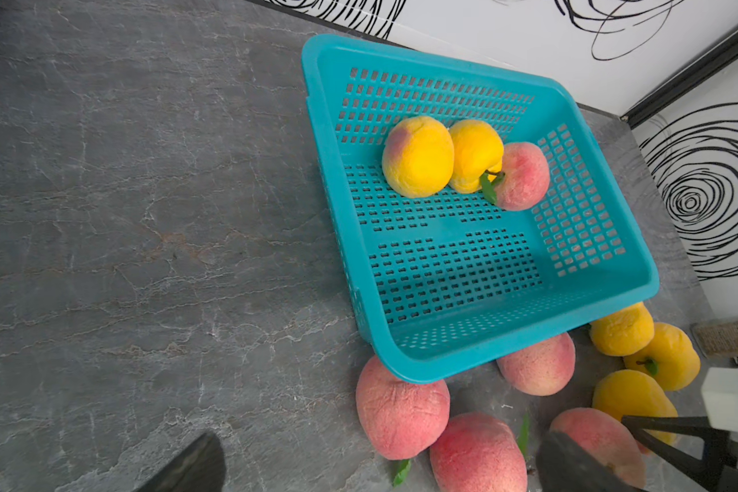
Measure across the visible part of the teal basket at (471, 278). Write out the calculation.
Actual size ≈ 26.3 cm
Opposite edges: (411, 50), (526, 346)
Size in pixels = √((526 - 411)² + (346 - 50)²) = 318 px
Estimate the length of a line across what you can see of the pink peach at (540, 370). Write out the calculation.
Actual size ≈ 6.4 cm
Opposite edges: (510, 383), (575, 356)
Size in pixels = √((575 - 510)² + (383 - 356)²) = 70 px
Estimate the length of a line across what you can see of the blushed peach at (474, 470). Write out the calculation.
Actual size ≈ 6.8 cm
Opposite edges: (439, 487), (519, 450)
Size in pixels = √((519 - 439)² + (487 - 450)²) = 88 px
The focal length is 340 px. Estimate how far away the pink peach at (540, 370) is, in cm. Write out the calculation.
Depth = focal length · actual size / size in pixels = 340 · 6.4 / 70 = 31.1 cm
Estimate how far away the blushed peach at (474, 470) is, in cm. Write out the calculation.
Depth = focal length · actual size / size in pixels = 340 · 6.8 / 88 = 26.3 cm
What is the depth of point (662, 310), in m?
0.537
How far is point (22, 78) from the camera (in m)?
0.266
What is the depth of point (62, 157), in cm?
25.9
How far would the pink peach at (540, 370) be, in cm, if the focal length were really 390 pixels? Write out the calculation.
Depth = focal length · actual size / size in pixels = 390 · 6.4 / 70 = 35.7 cm
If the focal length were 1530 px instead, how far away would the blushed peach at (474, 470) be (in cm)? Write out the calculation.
Depth = focal length · actual size / size in pixels = 1530 · 6.8 / 88 = 118.2 cm
